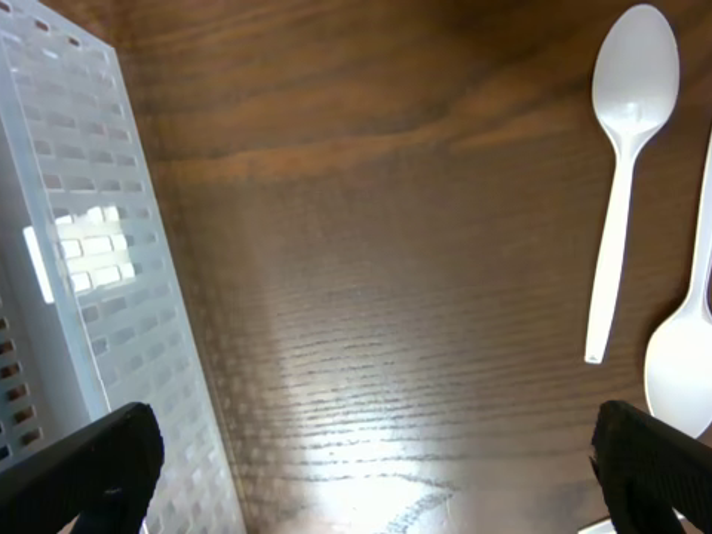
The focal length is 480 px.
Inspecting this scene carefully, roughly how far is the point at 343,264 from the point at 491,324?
0.270 ft

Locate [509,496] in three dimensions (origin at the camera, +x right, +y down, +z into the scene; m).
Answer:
(0.083, 0.124, 0.257)

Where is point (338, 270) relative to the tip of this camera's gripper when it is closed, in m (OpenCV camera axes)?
(-0.011, -0.032, 0.159)

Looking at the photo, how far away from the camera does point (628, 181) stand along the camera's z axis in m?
0.223

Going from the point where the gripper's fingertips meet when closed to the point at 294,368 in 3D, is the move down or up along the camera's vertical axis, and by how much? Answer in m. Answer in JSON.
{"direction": "down", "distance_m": 0.022}

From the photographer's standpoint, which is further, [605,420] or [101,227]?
[101,227]

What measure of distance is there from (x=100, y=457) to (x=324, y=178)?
7.44 inches

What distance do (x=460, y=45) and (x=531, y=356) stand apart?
158 millimetres

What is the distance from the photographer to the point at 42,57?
0.651 ft

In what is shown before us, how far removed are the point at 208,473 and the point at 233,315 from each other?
3.36 inches

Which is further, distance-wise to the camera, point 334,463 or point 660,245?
point 334,463

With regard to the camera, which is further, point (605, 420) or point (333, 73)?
point (333, 73)

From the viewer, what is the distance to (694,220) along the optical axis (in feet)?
0.728

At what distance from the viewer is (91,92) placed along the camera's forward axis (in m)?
0.227

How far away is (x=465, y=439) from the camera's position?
0.841 feet

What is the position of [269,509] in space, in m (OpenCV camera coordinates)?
(-0.051, 0.142, 0.282)

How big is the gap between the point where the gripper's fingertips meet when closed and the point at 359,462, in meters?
0.189

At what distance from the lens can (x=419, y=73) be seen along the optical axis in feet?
0.765

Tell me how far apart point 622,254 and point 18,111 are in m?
0.261

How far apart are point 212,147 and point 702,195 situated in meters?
0.242

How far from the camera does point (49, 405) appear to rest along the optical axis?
0.291 m

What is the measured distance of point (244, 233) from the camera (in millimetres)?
260

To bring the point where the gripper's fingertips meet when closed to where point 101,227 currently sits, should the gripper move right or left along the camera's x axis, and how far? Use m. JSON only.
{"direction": "left", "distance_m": 0.113}

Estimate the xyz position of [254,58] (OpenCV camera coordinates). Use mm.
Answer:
(-52, -106, 245)

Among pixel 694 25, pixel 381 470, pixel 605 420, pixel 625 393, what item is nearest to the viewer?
pixel 605 420

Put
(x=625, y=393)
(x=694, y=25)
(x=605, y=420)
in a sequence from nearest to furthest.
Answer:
(x=605, y=420)
(x=694, y=25)
(x=625, y=393)

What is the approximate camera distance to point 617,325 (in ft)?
0.770
